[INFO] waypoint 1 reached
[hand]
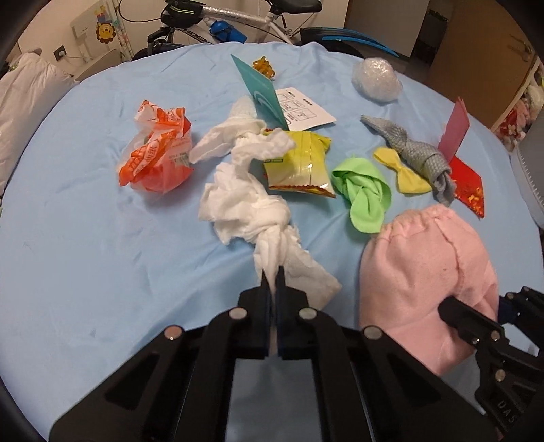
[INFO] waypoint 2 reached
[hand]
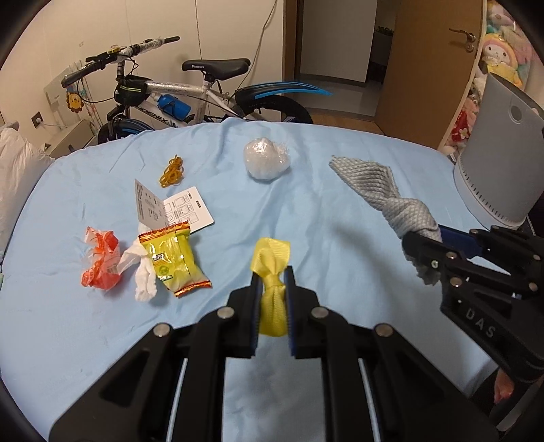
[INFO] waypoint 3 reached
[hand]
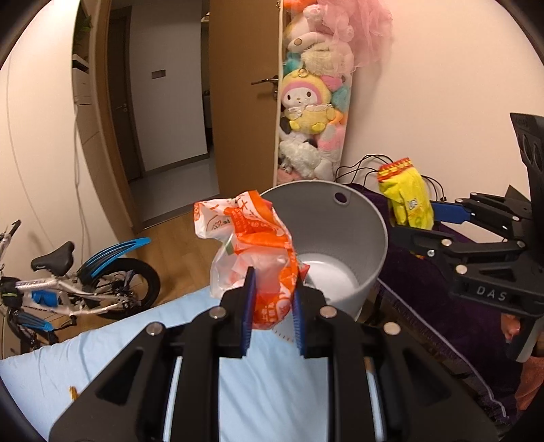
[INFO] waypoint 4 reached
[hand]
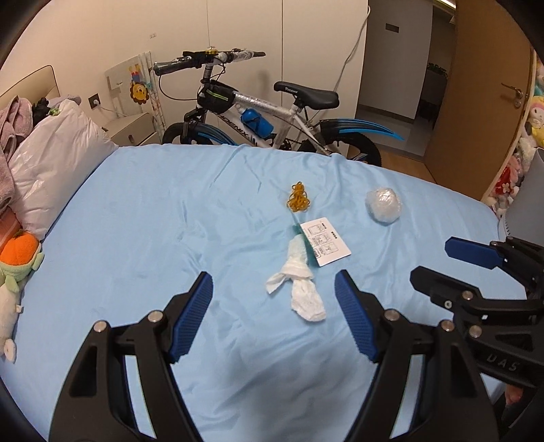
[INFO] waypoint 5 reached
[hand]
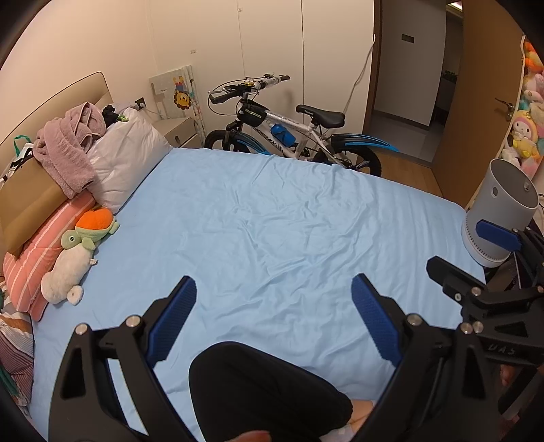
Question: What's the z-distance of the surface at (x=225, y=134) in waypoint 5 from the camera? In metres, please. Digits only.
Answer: 1.125

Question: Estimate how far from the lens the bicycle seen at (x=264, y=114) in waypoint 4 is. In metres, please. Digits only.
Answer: 0.820

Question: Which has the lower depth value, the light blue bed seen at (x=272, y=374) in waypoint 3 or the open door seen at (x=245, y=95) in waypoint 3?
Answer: light blue bed

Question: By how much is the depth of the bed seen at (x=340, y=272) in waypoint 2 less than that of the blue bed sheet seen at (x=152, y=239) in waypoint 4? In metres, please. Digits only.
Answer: 0.111

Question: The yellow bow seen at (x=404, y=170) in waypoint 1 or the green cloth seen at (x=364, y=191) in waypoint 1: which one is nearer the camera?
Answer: green cloth

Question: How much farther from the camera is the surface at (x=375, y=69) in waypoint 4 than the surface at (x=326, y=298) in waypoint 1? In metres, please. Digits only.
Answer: 1.731

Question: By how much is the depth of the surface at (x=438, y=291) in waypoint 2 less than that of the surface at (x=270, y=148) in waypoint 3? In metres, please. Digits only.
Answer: 0.793

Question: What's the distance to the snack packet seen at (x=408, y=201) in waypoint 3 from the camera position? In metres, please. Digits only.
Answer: 0.128

